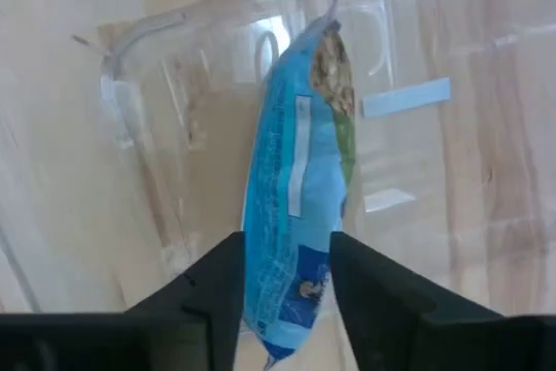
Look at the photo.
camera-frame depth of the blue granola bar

Maybe 117 mm.

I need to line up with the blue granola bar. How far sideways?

Something like 2 mm right.

